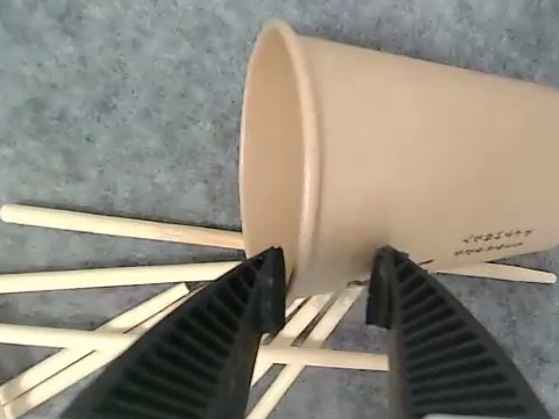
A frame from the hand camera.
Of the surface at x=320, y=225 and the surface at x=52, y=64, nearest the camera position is the surface at x=320, y=225.
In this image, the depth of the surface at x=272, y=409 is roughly 18.6 cm.
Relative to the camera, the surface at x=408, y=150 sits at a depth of 12.8 cm.
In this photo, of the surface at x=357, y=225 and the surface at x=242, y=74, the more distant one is the surface at x=242, y=74.
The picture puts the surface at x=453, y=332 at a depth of 9.8 cm.
